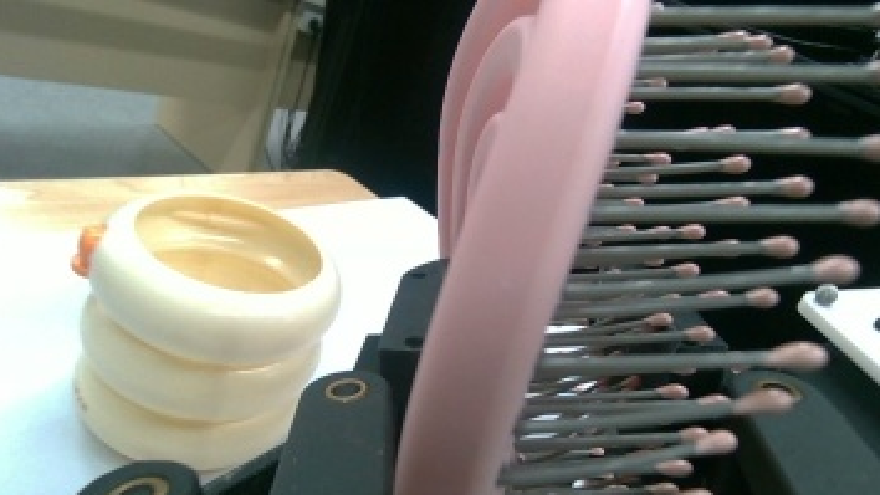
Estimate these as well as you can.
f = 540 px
- Once the photo is flipped left to right, which side of the frame holds the hairbrush at (580,205), left or right?
- Left.
- Where would you grab the cream holder at (210,312), its left or right side, to pull it in toward the middle of the image?
- Right.
